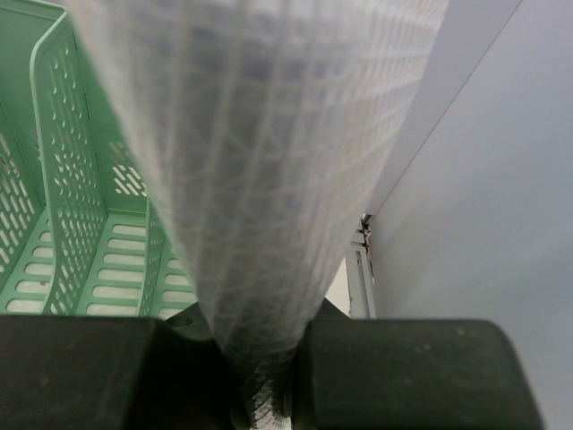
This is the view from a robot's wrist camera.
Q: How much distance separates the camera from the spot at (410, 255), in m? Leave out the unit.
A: 0.50
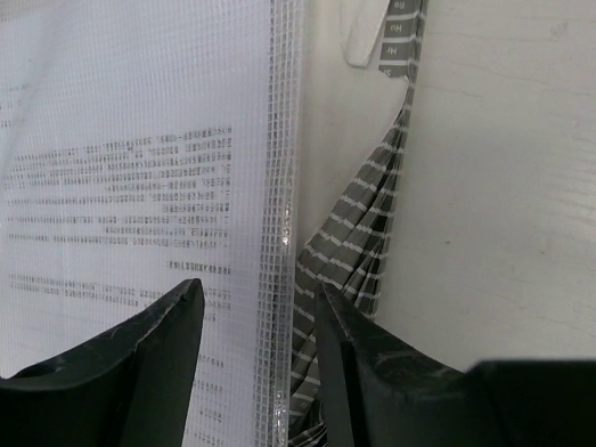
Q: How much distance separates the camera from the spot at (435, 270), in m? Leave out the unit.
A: 0.16
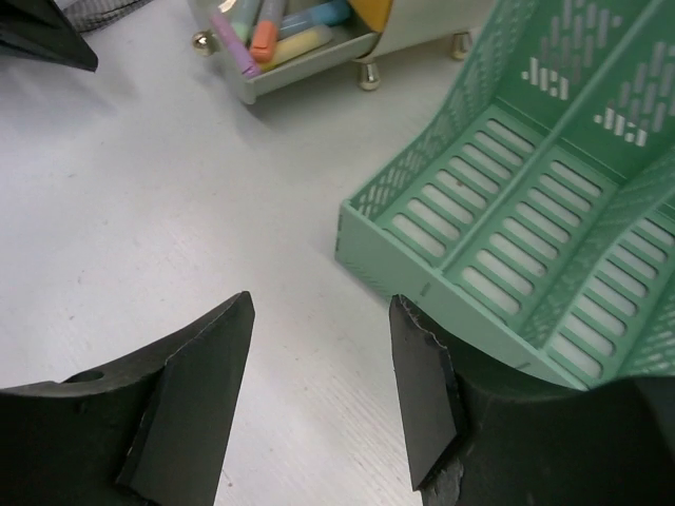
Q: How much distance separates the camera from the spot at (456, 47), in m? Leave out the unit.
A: 0.48
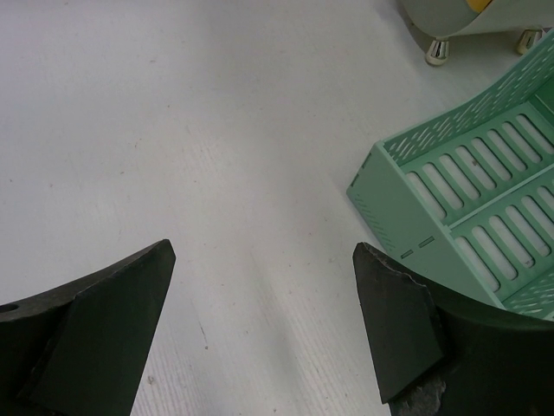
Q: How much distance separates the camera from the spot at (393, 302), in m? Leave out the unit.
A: 0.10
